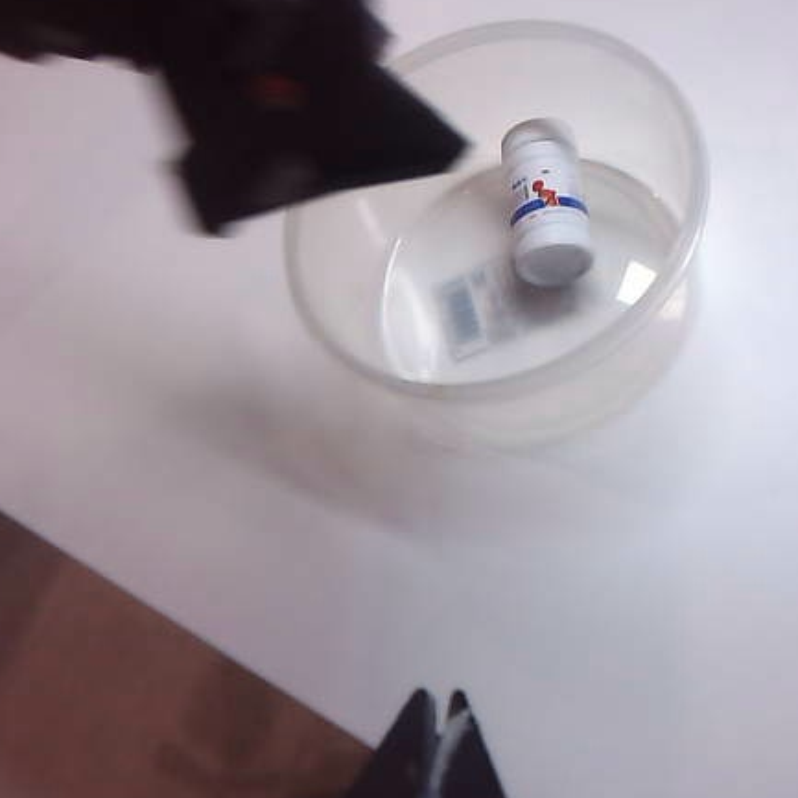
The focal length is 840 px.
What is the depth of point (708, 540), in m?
0.30
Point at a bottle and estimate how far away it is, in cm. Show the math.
Pixel: (540, 157)
Edges: (538, 118), (556, 287)
Size in the image = √((556 − 538)² + (287 − 118)²) = 170 px
Actual size ≈ 7.0 cm
Distance from the camera = focal length × actual size / size in the image = 840 × 7.0 / 170 = 34.6 cm
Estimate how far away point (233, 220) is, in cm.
18.9
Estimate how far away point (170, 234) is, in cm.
42.5
